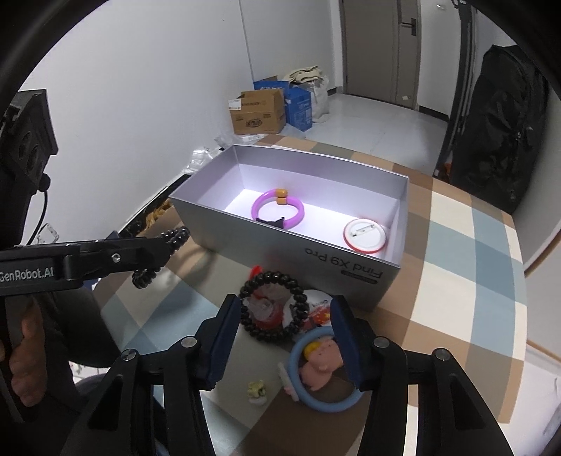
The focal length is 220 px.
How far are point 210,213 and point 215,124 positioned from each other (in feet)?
3.608

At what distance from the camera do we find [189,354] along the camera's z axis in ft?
0.207

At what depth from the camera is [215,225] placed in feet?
0.518

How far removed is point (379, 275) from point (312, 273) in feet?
0.150

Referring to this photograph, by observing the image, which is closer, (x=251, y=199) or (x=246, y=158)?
(x=246, y=158)

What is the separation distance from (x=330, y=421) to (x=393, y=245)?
0.129m

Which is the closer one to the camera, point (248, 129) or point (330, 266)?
point (330, 266)

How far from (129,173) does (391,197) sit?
3.240 feet

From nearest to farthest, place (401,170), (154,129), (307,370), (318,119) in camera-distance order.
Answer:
1. (307,370)
2. (401,170)
3. (154,129)
4. (318,119)

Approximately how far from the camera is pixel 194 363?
6.2 centimetres

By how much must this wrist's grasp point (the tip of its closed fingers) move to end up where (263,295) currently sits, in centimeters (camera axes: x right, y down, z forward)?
(-1.7, 0.0, 1.9)

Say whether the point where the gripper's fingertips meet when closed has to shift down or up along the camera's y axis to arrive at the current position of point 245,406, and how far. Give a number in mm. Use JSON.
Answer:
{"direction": "down", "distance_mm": 72}

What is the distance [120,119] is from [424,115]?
2434 mm

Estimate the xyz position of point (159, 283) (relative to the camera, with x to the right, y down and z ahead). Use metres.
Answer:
(-0.123, 0.038, 0.181)

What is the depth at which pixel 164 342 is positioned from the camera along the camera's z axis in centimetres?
14.4

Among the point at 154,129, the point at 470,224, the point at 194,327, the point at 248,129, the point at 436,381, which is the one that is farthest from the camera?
the point at 248,129

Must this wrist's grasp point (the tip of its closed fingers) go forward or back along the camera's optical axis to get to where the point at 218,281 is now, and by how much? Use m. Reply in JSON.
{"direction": "forward", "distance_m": 0.049}

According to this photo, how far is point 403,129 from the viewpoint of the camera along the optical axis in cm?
129.5

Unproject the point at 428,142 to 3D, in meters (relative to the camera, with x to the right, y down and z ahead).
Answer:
(1.017, -0.722, 1.173)

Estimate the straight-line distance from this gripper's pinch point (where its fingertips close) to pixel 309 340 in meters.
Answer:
0.031

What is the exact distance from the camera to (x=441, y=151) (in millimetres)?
736

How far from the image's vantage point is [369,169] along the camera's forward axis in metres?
0.166

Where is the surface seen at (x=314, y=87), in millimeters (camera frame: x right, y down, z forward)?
(181, -1014, 1130)

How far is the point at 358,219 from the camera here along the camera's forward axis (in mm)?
207

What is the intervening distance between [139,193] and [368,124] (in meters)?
1.548

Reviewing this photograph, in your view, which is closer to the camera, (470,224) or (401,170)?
(470,224)

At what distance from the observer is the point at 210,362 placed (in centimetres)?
6.3
